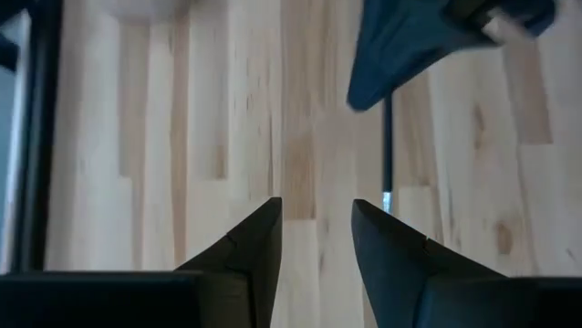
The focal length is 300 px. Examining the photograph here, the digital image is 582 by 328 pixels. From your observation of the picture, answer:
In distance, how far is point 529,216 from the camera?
30.4cm

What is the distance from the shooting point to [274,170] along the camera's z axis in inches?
12.07

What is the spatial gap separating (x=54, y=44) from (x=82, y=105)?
0.072 m

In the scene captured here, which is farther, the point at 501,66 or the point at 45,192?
the point at 501,66

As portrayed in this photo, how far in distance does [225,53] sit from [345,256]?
249mm

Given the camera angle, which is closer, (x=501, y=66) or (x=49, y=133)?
(x=49, y=133)

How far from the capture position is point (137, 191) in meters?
0.300

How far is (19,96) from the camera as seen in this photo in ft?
0.962

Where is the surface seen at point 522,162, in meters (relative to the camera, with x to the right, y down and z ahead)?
(0.248, -0.002, 0.312)

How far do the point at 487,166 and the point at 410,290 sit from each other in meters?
0.308

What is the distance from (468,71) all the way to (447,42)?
22.6cm

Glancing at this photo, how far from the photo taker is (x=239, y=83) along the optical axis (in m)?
0.318

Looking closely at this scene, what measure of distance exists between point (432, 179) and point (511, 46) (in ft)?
0.594

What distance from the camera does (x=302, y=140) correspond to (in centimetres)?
31.1

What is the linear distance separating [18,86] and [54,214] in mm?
133

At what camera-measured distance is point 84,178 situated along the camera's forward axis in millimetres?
301

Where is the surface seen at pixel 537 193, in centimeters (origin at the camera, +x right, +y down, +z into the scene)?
(26.2, 3.1, 30.8)

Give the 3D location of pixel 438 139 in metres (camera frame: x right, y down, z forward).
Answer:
(0.158, -0.026, 0.314)

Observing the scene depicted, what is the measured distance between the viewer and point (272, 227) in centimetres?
8.0

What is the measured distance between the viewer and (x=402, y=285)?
0.068m

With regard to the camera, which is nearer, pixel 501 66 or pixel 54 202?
pixel 54 202
